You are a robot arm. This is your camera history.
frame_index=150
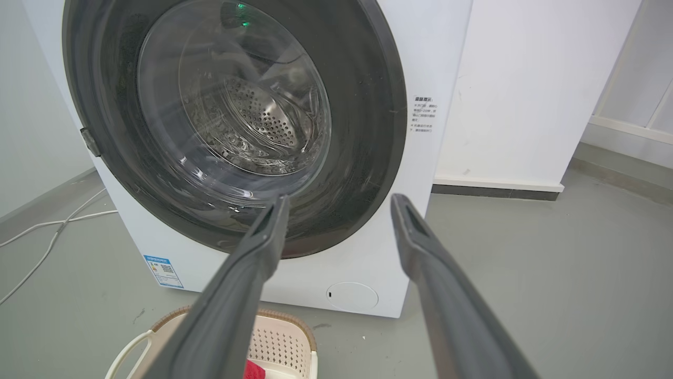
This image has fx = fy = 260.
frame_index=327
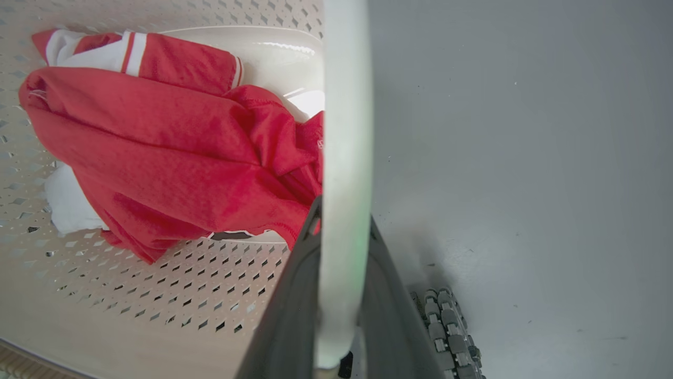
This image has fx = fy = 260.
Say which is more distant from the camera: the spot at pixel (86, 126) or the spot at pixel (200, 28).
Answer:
spot at pixel (200, 28)
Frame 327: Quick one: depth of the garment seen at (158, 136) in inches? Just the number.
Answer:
7.6
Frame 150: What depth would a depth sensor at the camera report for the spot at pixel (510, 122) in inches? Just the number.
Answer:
35.2
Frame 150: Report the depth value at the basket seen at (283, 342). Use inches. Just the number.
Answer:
19.5
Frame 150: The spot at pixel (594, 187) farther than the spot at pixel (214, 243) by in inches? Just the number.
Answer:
23.4
